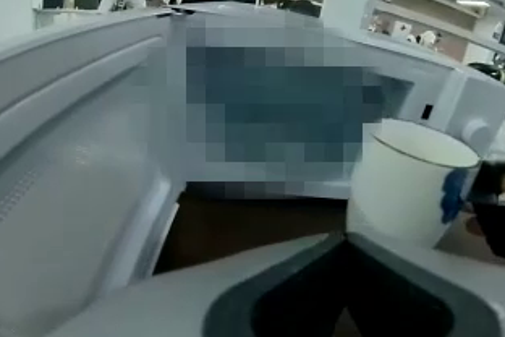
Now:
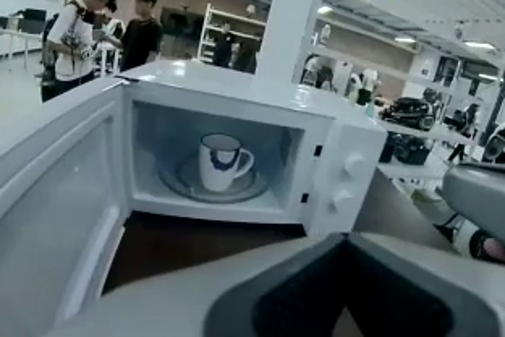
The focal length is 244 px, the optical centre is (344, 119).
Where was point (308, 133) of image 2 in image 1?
[417, 88]
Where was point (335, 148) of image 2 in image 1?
[452, 109]
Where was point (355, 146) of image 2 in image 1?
[478, 108]
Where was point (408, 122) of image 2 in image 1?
hidden
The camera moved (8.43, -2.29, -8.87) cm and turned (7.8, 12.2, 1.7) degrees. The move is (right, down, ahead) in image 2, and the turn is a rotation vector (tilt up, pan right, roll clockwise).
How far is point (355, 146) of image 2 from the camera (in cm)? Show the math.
Same point in image 1: (478, 108)
Lens distortion: too large to triangulate
Depth by eye ≈ 40.3 cm
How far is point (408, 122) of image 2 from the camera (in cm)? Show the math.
Same point in image 1: hidden, so can't triangulate
Depth by eye ≈ 199.1 cm
